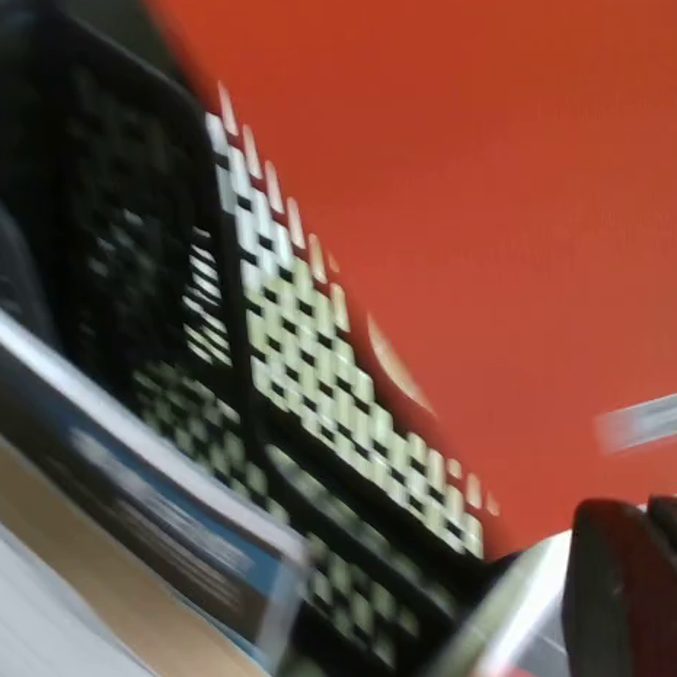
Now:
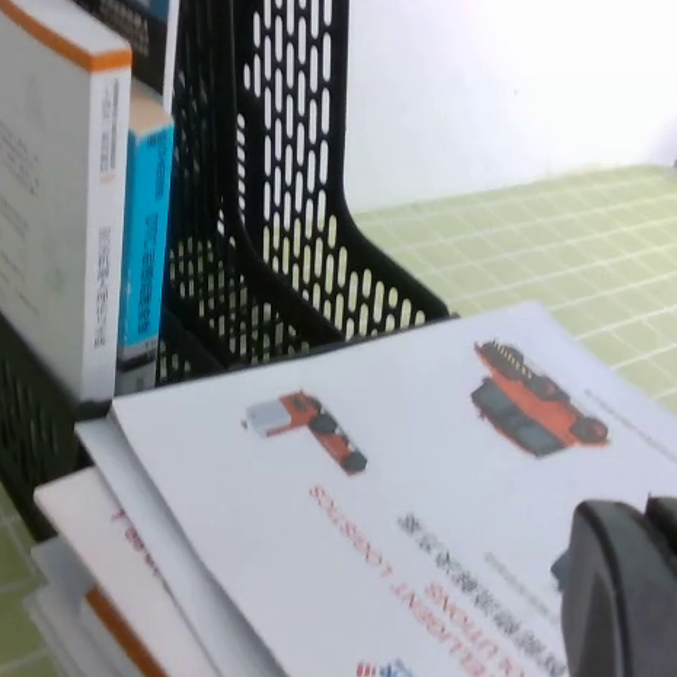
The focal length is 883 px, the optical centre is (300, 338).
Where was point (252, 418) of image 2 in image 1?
out of view
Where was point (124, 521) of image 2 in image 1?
out of view
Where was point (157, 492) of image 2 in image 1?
out of view
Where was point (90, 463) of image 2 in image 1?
out of view
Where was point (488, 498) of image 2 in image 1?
out of view
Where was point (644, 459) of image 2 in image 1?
out of view
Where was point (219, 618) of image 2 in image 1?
out of view
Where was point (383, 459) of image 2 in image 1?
out of view
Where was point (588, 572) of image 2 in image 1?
on the gripper
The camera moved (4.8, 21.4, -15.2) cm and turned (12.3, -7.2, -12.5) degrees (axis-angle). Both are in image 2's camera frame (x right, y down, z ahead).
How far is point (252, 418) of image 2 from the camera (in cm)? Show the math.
In image 1: out of view, so can't triangulate
Depth ~ 41.1 cm
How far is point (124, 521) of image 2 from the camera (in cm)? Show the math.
In image 1: out of view, so can't triangulate
Depth ~ 35.3 cm
